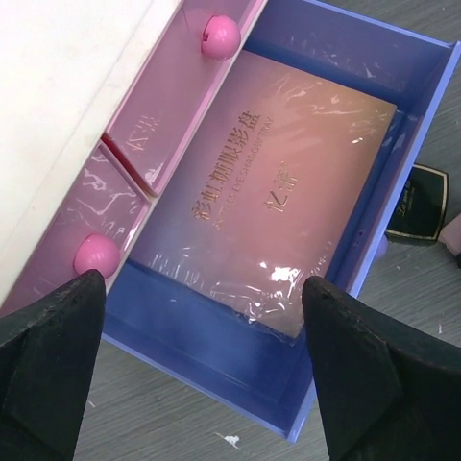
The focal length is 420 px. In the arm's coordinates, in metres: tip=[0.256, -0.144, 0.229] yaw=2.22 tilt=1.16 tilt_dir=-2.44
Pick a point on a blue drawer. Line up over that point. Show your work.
Blue drawer: at (185, 335)
Where the gripper would land: (223, 315)
Error right in the image ≈ -0.025 m
Error up in the image ≈ -0.013 m
Image right, in the arm's axes = (cos(yaw), sin(yaw)) = (cos(2.22), sin(2.22)) = (-0.605, 0.797)
Image up, in the arm's axes = (-sin(yaw), cos(yaw)) = (-0.797, -0.605)
Move = error right × image right + error up × image up = -0.025 × (-0.605, 0.797) + (-0.013) × (-0.797, -0.605) = (0.025, -0.012) m
New position = tip + move = (0.256, -0.144) + (0.025, -0.012) = (0.281, -0.156) m
Length of the move = √(0.025² + (-0.012)²) = 0.028 m
Lined up before moving (within 0.02 m)? 0.028 ≥ 0.02, so no
